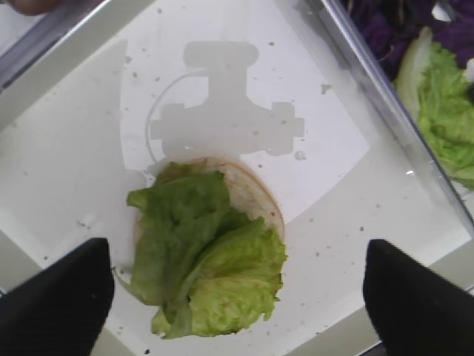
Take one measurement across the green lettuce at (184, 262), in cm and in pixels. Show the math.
Physical size ≈ 8.0 cm
Endpoints: (135, 295), (250, 221)
Size in pixels = √((250 - 135)² + (295 - 221)²) = 137 px
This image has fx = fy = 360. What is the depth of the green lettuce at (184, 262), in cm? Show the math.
Distance from the camera = focal length · physical size / size in pixels = 360 · 8.0 / 137 = 21.0 cm
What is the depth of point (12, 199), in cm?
22.0
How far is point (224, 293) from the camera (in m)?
0.217
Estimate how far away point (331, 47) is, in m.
0.202
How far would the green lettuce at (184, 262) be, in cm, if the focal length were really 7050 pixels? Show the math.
Distance from the camera = focal length · physical size / size in pixels = 7050 · 8.0 / 137 = 411.7 cm
